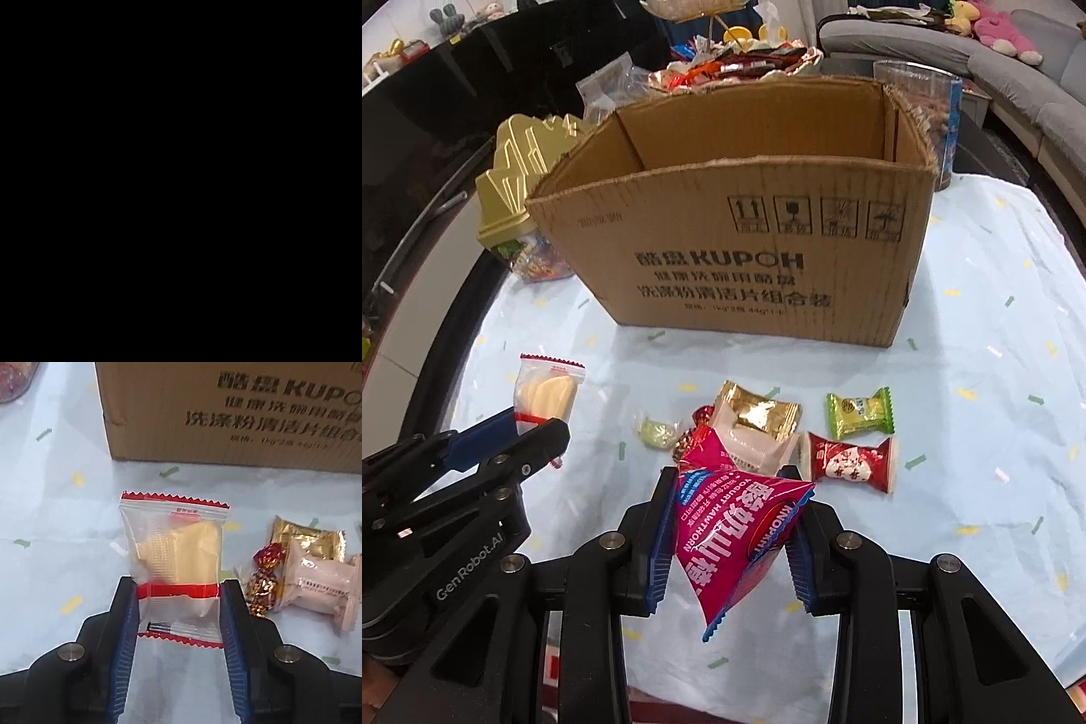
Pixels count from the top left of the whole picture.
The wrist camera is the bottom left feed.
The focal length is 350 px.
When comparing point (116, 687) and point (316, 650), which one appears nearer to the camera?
point (116, 687)

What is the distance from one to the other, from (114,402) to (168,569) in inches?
4.70

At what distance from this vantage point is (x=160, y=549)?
0.123 meters

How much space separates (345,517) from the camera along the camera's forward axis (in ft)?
0.804

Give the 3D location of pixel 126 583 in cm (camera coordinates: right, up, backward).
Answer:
(-1.8, -1.4, -11.7)

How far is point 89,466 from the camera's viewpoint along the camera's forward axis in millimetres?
249

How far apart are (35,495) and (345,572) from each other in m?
0.223

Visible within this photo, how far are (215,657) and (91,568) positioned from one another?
0.322ft

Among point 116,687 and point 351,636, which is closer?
point 116,687

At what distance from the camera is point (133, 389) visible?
0.586 feet

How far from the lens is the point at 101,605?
0.704 ft

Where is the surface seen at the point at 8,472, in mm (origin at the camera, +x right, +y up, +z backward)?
(-136, 53, -244)

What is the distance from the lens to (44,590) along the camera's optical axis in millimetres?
215

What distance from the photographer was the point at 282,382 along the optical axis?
168 mm

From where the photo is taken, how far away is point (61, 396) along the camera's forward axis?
0.274 metres

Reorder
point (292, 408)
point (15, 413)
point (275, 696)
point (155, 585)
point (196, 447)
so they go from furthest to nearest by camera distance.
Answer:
point (15, 413)
point (196, 447)
point (292, 408)
point (155, 585)
point (275, 696)

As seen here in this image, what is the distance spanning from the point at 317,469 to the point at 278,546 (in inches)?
3.15
